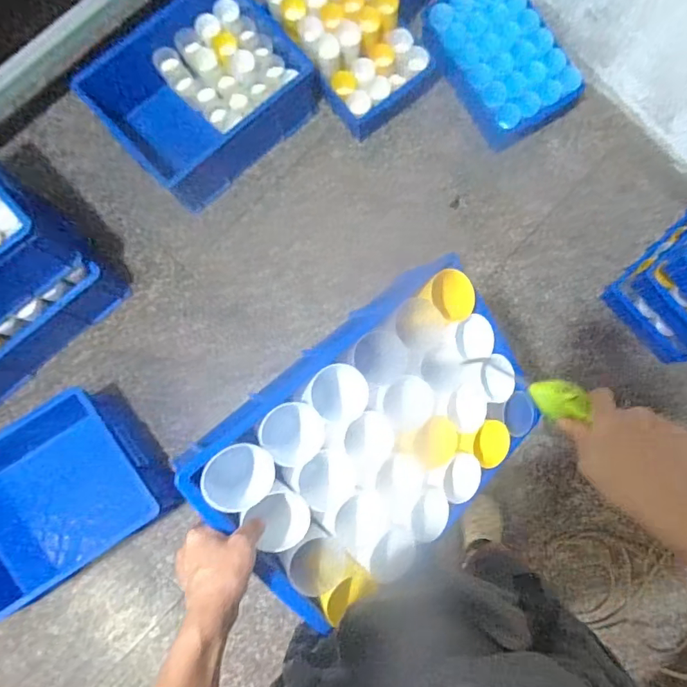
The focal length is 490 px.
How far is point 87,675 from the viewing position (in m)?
1.211

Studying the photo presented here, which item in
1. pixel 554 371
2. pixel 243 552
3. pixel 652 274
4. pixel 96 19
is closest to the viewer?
pixel 243 552

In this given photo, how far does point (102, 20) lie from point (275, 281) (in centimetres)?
91.6

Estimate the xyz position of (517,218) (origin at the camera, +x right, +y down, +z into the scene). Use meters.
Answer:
(0.490, -0.343, 1.346)

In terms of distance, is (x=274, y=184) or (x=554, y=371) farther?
(x=274, y=184)

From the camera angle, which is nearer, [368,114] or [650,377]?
[650,377]

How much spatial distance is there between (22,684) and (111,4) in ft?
5.915

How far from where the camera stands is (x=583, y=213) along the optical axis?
1.332 meters

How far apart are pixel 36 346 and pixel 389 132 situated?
1068 millimetres

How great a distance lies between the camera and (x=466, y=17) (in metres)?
1.382

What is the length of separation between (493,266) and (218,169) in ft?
2.557

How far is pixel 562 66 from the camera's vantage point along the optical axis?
1.333 metres

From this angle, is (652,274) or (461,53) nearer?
(652,274)

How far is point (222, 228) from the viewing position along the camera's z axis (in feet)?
4.670

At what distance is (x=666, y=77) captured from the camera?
1242mm

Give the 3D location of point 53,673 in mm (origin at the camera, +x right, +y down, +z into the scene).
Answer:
(-686, 799, 1223)

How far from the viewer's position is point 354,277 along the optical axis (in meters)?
1.356

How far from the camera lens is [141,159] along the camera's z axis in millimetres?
1354

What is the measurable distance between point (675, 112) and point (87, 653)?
2.032m

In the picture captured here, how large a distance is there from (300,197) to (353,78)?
1.089 ft

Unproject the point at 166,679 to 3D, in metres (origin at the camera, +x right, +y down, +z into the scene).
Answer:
(-0.128, 0.250, 0.363)

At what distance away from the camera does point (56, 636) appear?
4.026 ft

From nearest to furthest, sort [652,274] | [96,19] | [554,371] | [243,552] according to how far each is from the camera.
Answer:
[243,552], [652,274], [554,371], [96,19]
